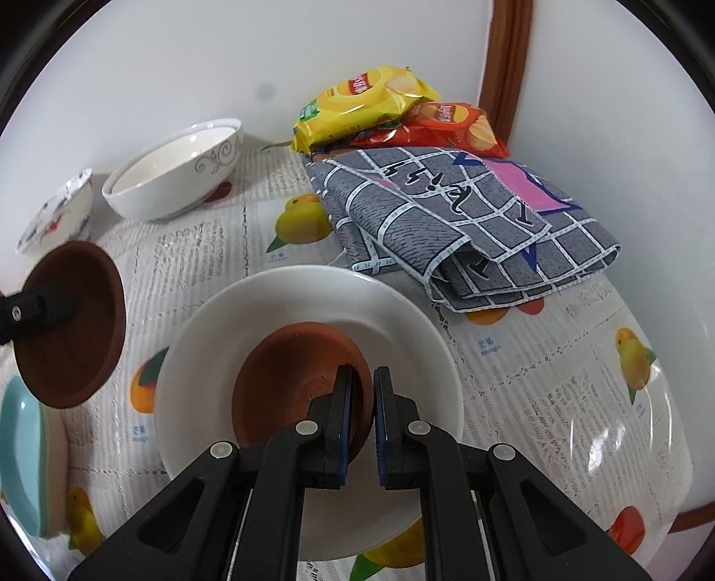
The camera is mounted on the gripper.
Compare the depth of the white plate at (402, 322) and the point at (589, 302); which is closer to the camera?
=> white plate at (402, 322)
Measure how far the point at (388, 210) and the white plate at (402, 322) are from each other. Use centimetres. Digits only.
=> 7.2
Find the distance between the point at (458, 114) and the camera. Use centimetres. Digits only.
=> 28.2
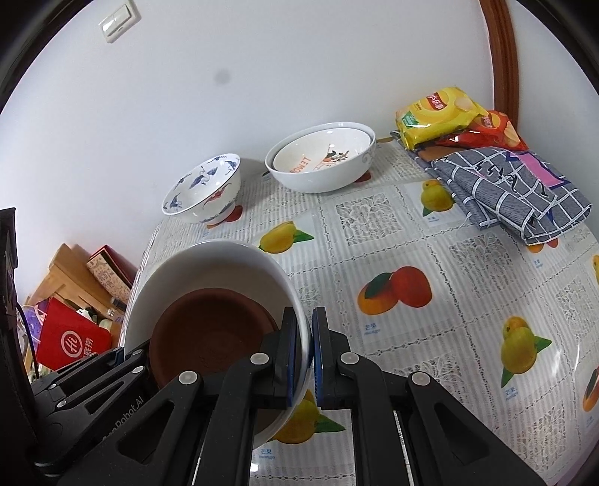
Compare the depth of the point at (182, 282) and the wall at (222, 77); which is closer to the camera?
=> point at (182, 282)
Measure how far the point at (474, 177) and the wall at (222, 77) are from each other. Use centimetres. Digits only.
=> 46.4
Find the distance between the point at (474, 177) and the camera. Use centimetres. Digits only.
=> 22.6
